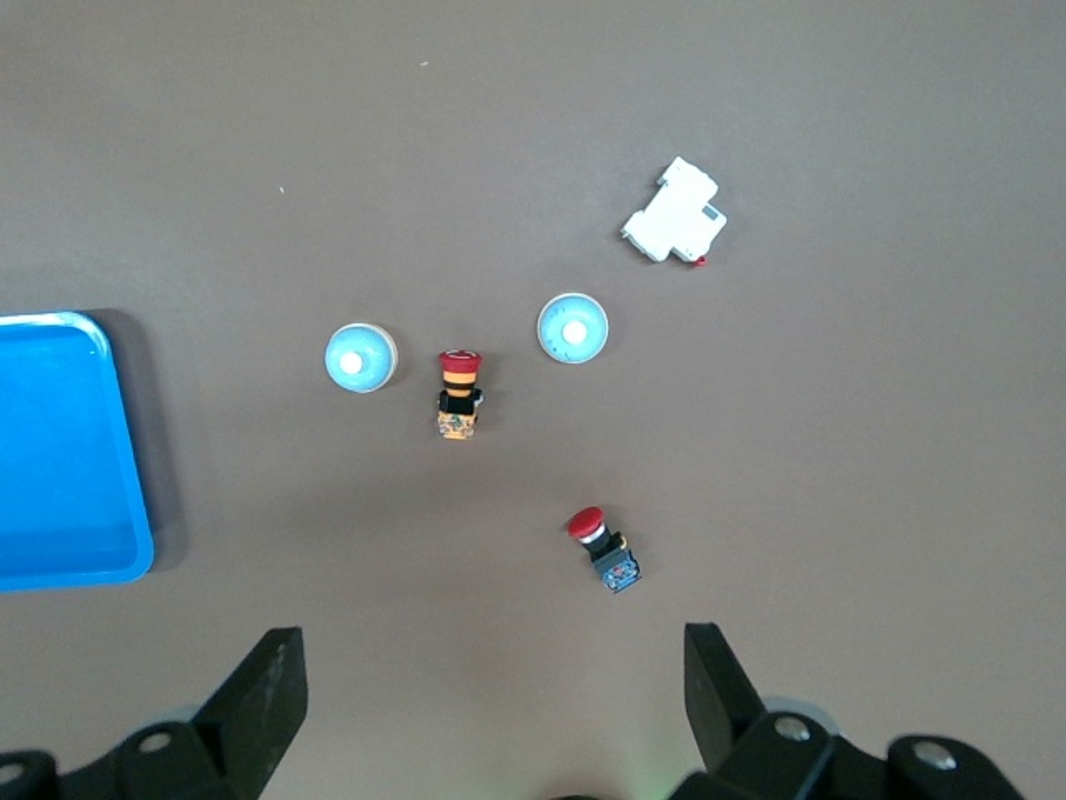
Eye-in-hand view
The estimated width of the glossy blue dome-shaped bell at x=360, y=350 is 6.2 cm.
